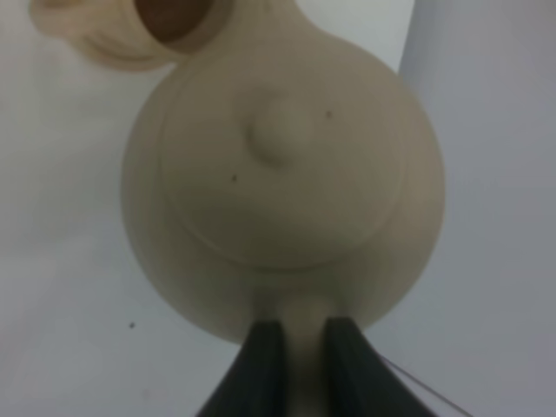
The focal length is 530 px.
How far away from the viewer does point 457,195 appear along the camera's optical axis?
0.399 metres

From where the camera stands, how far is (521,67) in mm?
349

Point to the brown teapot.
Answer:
(283, 175)

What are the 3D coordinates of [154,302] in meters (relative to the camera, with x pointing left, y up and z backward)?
(0.067, -0.050, -0.282)

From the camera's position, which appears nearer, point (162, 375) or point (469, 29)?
point (162, 375)

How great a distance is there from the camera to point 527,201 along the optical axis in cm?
36.2

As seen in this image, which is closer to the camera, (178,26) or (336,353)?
(336,353)

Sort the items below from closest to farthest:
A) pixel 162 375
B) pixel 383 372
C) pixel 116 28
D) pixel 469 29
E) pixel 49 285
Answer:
1. pixel 383 372
2. pixel 116 28
3. pixel 49 285
4. pixel 162 375
5. pixel 469 29

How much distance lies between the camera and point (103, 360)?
272mm

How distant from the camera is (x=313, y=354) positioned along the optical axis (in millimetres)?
109

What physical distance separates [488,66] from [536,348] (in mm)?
201

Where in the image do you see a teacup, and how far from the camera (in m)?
(166, 25), 0.203 m

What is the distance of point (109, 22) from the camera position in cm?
16.2

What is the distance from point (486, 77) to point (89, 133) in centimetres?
27.3

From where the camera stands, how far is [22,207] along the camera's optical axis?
0.677 ft

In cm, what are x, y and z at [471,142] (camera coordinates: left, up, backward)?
(-13.8, 4.8, -38.4)

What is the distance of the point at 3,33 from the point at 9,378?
146mm

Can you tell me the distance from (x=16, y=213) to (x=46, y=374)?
0.086 m

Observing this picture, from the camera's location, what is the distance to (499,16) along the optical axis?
35.3 centimetres
